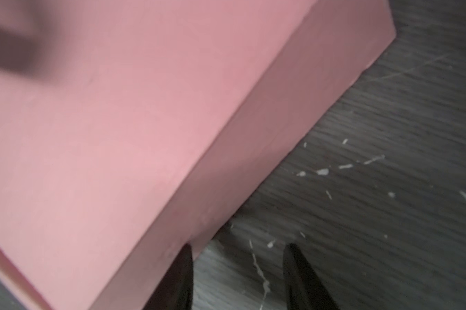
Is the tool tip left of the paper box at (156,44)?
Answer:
no
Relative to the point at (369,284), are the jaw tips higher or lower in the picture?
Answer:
In the picture, the jaw tips appear higher than the point at (369,284).
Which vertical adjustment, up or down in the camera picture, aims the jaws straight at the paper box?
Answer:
Nudge it up.
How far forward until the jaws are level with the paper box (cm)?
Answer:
0.6 cm or so.
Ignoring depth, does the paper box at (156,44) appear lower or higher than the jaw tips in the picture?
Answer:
In the picture, the paper box at (156,44) appears higher than the jaw tips.
